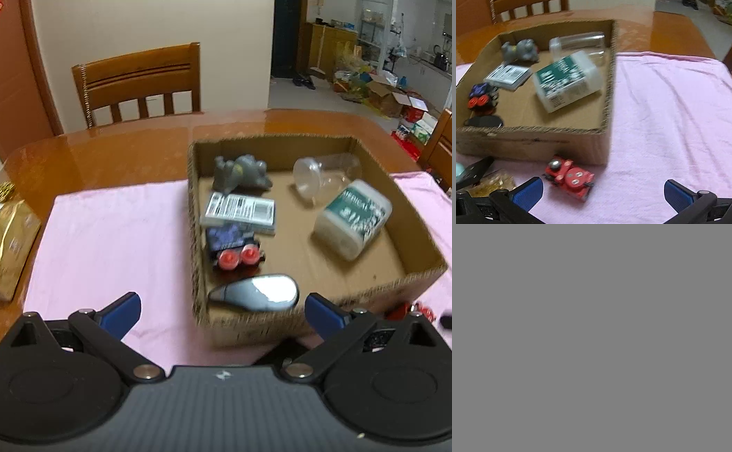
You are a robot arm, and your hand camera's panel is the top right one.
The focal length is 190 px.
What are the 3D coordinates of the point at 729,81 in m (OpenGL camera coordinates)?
(0.264, 0.071, -0.299)

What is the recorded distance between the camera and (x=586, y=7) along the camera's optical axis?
1896 millimetres

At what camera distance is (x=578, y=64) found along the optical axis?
24.9 centimetres

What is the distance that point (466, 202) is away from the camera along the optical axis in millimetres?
67

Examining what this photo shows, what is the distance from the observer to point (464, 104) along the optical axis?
27.0cm

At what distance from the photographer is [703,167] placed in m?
0.206

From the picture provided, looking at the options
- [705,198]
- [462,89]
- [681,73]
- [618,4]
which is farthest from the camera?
[618,4]

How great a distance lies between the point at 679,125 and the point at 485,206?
251mm

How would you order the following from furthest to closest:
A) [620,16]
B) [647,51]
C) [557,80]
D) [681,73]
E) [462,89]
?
1. [620,16]
2. [647,51]
3. [681,73]
4. [462,89]
5. [557,80]

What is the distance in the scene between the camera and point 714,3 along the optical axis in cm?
251.3

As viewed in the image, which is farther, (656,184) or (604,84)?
(604,84)

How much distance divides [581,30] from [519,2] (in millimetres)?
599

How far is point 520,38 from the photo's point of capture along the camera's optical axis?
1.165ft

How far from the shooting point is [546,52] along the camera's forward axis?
1.224 ft

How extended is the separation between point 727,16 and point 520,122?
3496mm

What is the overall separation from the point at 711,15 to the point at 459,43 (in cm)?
332.8

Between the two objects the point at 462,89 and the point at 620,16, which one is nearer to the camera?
the point at 462,89

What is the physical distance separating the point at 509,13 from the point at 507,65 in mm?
605

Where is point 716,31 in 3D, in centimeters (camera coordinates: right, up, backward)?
(162.0, 116.5, -199.2)

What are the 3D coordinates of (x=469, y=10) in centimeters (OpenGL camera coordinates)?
(-110.8, 94.9, -123.2)

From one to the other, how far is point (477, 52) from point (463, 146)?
1.199 feet

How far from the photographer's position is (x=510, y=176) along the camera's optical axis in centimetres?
21.8

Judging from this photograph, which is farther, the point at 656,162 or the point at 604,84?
the point at 604,84
